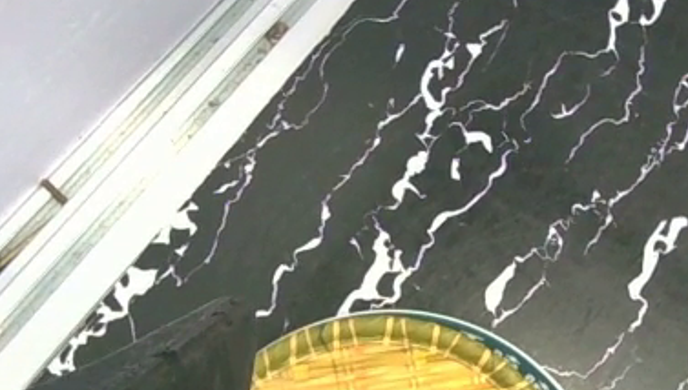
Which object has the greater depth, the spot at (103, 168) or the spot at (300, 352)? Answer: the spot at (103, 168)
depth from camera for the spot at (429, 246)
[cm] Answer: 38.9 centimeters
Find the depth of the spot at (670, 316). [cm] Answer: 37.3 centimeters
Can you tell how far the spot at (460, 234) is from the camera? [cm] Answer: 39.0 centimeters
For this image, determine the depth of the spot at (552, 186). [cm] Answer: 39.4 centimeters
depth from camera for the spot at (70, 310)
[cm] Answer: 39.4 centimeters
Measure the spot at (103, 168) to the spot at (70, 310), straight line. [cm] Answer: 8.2 centimeters
